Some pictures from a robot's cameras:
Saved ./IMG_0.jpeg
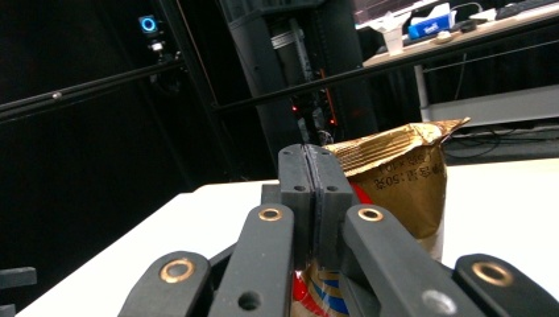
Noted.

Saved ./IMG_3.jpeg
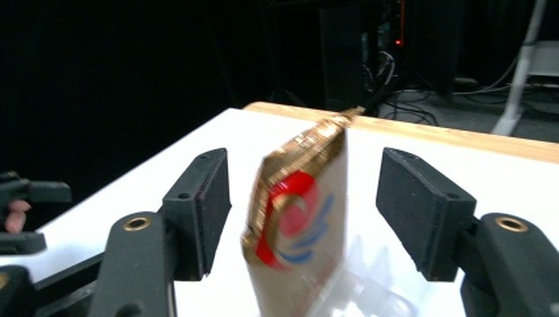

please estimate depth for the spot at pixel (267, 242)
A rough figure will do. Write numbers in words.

thirteen centimetres

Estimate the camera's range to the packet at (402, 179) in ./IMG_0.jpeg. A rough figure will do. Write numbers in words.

thirteen centimetres

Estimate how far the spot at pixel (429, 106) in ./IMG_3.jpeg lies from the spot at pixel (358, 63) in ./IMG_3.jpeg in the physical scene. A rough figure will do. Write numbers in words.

fifty-five centimetres

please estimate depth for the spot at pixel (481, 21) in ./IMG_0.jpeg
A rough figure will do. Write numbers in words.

one hundred eight centimetres

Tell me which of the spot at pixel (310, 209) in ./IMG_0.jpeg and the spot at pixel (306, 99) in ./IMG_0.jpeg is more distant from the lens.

the spot at pixel (306, 99) in ./IMG_0.jpeg

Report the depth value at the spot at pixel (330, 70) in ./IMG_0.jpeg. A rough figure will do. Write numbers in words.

one hundred ninety-five centimetres

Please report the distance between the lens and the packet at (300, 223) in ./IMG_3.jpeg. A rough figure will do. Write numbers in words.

fifteen centimetres

